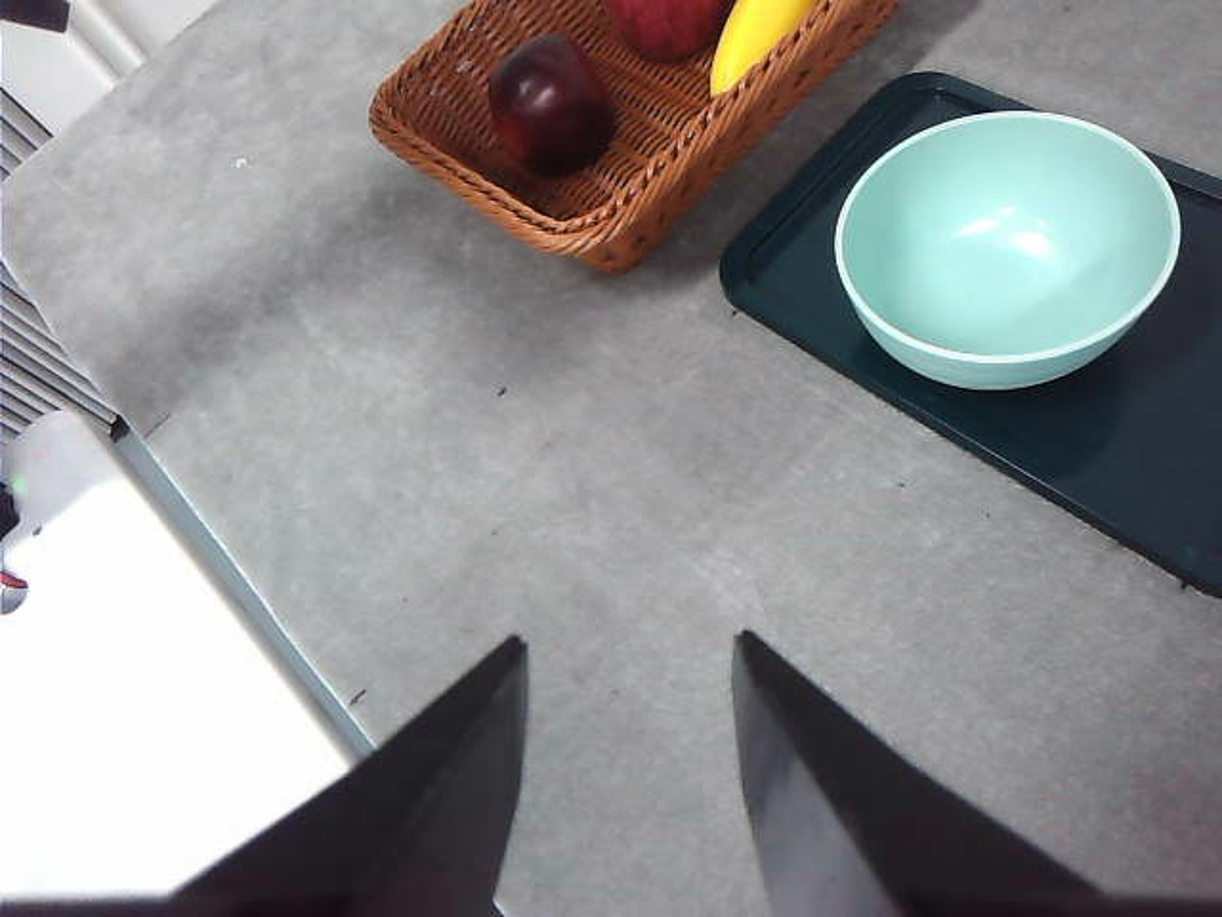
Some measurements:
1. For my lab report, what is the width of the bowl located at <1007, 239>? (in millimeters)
120 millimeters.
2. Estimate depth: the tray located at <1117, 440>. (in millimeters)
335 millimeters.
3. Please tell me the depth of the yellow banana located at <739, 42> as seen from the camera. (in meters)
0.427 meters.
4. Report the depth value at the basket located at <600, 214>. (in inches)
15.1 inches.
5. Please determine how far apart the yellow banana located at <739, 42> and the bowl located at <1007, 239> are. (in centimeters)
16.3 centimeters.
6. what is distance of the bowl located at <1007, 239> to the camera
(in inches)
15.0 inches.
